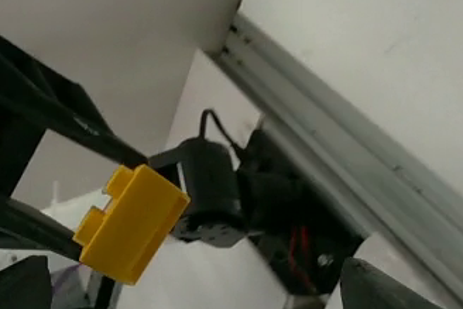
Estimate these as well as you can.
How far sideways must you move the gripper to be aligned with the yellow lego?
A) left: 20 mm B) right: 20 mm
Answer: A) left: 20 mm
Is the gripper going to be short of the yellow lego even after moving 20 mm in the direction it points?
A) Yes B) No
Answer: B) No
